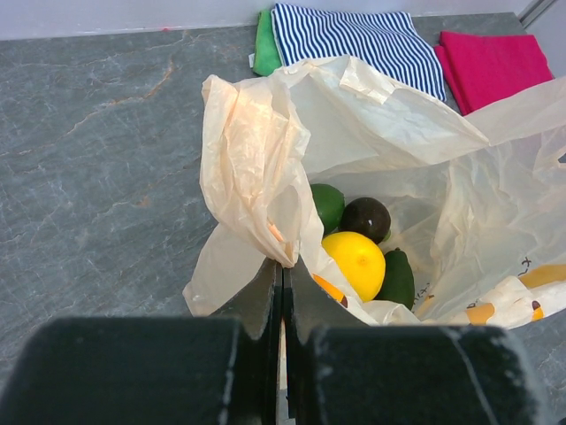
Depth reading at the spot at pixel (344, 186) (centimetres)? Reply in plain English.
43.4 centimeters or so.

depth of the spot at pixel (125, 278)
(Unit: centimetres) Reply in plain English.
The camera is 39.3 centimeters from the spot at pixel (125, 278).

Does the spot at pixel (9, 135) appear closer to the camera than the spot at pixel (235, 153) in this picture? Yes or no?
No

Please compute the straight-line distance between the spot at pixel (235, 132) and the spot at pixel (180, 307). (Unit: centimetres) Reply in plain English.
Around 32.4 centimeters, point to point.

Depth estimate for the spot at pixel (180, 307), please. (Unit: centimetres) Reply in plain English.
Roughly 39.7 centimeters.

